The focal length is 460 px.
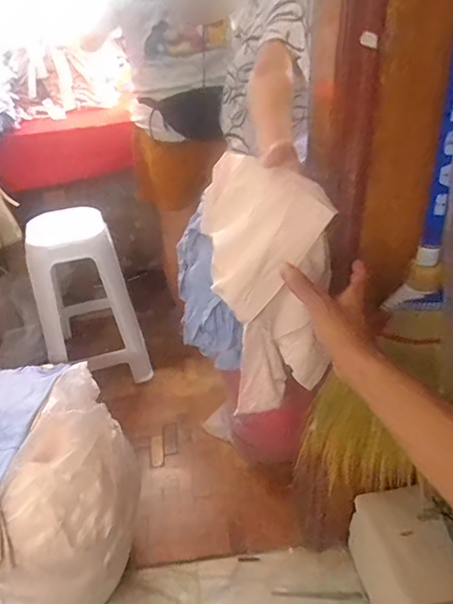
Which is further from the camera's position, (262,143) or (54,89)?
(54,89)

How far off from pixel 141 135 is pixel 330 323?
1252 mm

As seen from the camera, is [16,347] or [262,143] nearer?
[262,143]

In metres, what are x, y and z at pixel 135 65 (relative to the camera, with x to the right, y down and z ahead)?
(-0.277, -0.705, 1.440)

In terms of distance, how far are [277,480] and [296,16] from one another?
116.4 centimetres

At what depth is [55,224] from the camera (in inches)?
63.23

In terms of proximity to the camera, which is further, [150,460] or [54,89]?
[54,89]

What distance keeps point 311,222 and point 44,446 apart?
0.640 meters

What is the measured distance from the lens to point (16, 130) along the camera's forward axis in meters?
1.826

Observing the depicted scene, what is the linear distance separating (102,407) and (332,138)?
2.323ft

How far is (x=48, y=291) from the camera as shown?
5.085 ft

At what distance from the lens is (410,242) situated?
69.2 centimetres

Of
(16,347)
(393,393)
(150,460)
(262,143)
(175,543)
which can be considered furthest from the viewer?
(16,347)

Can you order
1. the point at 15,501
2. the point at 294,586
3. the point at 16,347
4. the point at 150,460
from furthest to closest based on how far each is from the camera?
1. the point at 16,347
2. the point at 150,460
3. the point at 294,586
4. the point at 15,501

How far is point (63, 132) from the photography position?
1836mm

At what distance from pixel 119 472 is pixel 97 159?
1.381m

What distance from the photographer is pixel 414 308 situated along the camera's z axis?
746 mm

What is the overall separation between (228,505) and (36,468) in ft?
2.179

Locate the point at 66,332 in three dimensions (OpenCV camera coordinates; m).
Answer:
(-0.750, 0.145, 2.090)

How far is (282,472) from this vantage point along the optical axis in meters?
1.371

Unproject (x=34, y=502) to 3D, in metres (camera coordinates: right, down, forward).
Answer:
(-0.352, 0.367, 0.785)

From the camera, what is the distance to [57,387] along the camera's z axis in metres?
0.933

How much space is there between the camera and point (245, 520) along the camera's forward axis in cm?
127.2
